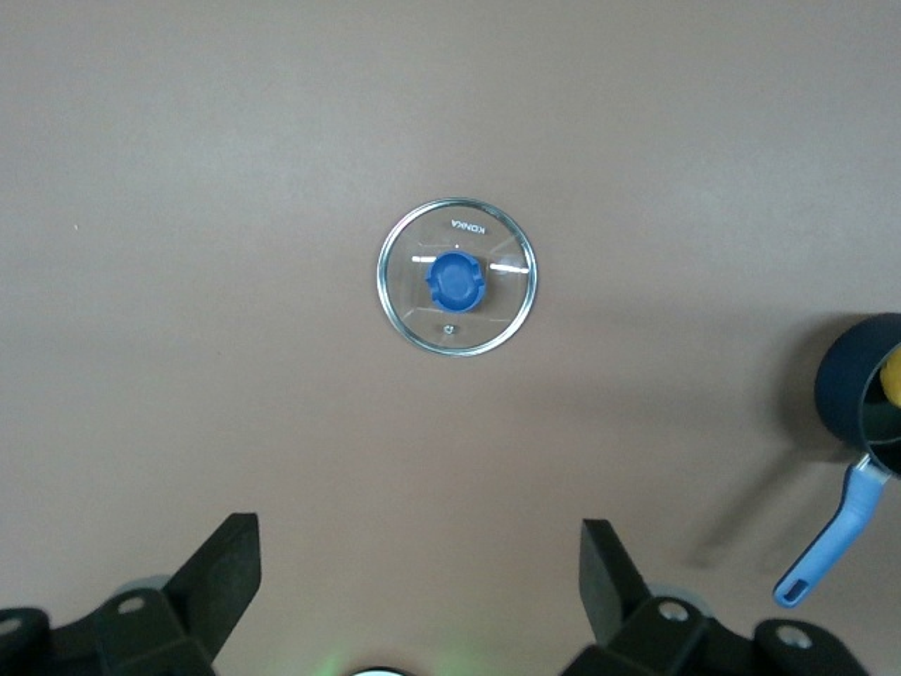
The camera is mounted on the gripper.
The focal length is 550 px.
(1) To aim at the lid, where should the TCP go, across and up or down?
(1) right 1.3 centimeters / up 9.4 centimeters
(2) right 1.3 centimeters / down 9.4 centimeters
Solution: (1)
(2) How much approach distance remains between the fingertips and the lid?
(1) 78.7 centimeters
(2) 159.0 centimeters
(3) 38.9 centimeters
Solution: (3)
